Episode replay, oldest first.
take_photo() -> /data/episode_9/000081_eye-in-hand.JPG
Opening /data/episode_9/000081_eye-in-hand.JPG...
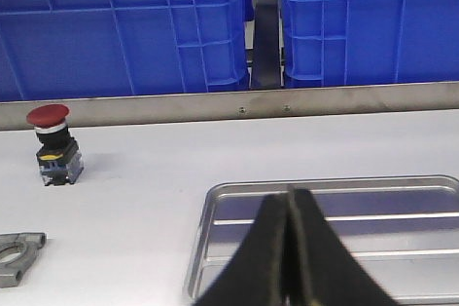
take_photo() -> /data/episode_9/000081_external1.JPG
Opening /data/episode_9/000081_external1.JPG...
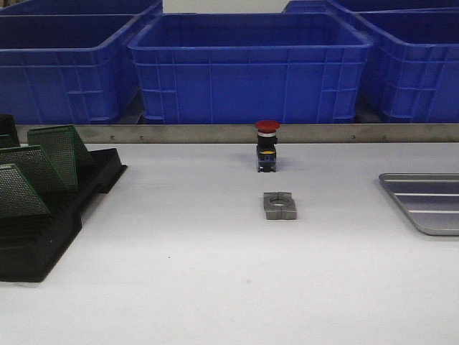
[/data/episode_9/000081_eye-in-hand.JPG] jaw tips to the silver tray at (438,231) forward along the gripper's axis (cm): 23.6
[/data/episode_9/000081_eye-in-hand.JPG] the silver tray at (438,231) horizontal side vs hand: right
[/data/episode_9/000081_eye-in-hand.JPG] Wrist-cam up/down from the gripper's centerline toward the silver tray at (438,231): down
